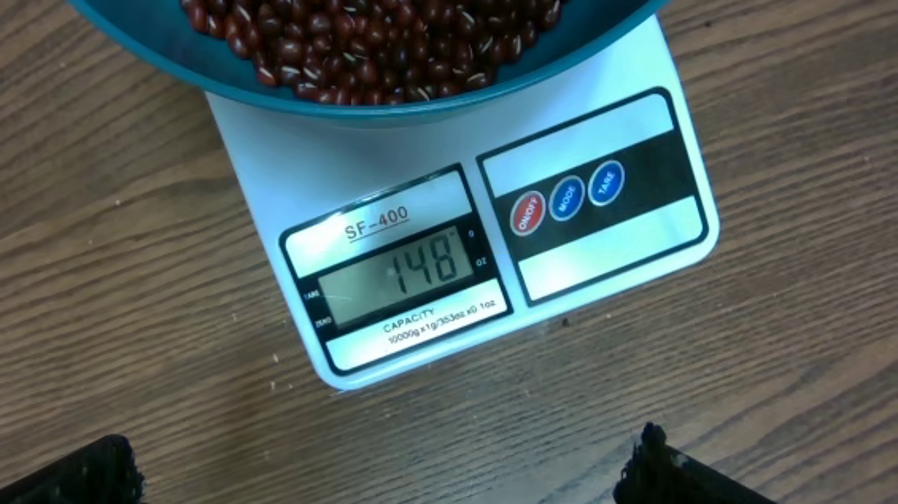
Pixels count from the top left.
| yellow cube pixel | not found |
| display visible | true |
